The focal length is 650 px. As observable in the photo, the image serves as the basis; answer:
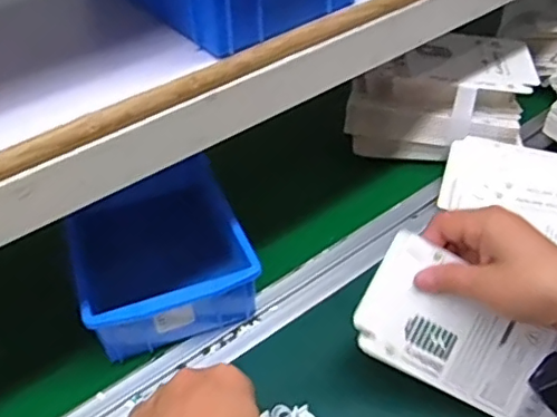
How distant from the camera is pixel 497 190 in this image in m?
0.588

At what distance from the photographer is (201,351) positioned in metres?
0.526

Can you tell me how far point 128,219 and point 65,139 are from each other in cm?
25.9

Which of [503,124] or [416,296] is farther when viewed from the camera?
[503,124]

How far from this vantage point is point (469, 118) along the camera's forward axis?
2.076 ft

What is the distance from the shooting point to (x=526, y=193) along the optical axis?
582 mm

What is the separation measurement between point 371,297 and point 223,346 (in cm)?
14.2

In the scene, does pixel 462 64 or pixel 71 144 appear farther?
pixel 462 64

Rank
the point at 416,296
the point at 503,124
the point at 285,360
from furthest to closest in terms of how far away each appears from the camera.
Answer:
the point at 503,124
the point at 285,360
the point at 416,296

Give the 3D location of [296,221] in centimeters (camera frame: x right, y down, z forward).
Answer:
(1.9, 1.4, 68.6)

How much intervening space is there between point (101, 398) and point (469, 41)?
491mm

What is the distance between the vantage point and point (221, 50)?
403 mm

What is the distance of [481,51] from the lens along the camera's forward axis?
664mm

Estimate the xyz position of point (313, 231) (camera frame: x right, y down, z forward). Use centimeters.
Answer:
(3.7, 2.4, 68.6)

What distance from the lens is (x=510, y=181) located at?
23.28 inches

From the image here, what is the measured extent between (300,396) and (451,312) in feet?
0.415

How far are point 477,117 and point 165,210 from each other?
0.316 m

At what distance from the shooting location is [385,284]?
457 millimetres

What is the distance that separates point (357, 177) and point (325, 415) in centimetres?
28.4

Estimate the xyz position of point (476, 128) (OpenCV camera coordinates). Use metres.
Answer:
(0.195, -0.079, 0.635)

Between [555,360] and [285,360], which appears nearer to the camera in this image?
[555,360]

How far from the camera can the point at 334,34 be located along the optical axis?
1.470 ft

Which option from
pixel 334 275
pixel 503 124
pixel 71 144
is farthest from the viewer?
pixel 503 124
